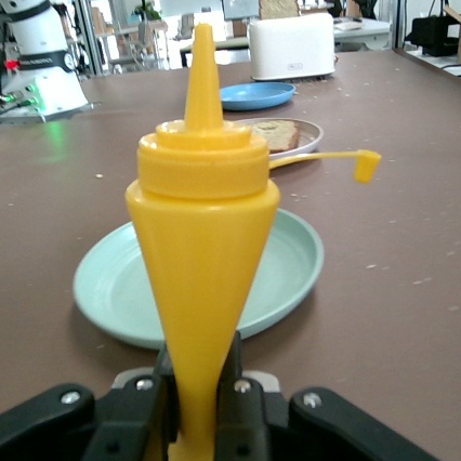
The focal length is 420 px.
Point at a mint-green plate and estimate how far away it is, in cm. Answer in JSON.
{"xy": [113, 290], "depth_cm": 34.2}
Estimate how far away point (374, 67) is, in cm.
124.2
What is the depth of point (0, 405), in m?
0.26
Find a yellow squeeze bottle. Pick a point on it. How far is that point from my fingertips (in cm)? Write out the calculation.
Where the fingertips would meet: at (206, 355), depth: about 16.4 cm
Yellow squeeze bottle: at (203, 198), depth: about 10.4 cm
Forward = object depth - fingertip depth = 10.4 - 16.4 = -6.0 cm
Right of the fingertips: about 0.3 cm
Down from the fingertips: about -6.1 cm
Distance = sqrt(forward^2 + right^2 + down^2) = sqrt((-6.0)^2 + 0.3^2 + (-6.1)^2) = 8.6 cm
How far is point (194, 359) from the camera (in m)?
0.12
